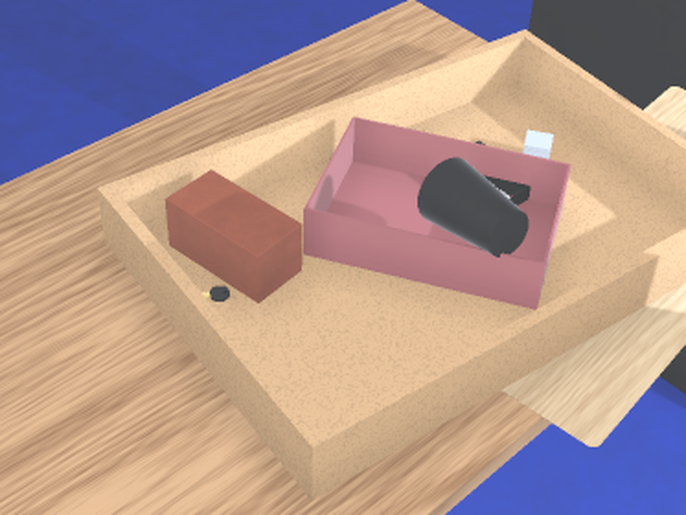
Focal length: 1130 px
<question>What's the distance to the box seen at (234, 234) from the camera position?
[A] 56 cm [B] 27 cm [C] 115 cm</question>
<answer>C</answer>
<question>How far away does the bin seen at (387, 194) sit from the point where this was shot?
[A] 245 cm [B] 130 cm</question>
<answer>B</answer>
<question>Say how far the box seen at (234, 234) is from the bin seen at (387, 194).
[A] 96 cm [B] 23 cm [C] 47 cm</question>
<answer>B</answer>
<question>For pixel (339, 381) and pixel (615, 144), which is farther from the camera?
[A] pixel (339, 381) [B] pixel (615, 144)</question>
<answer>B</answer>
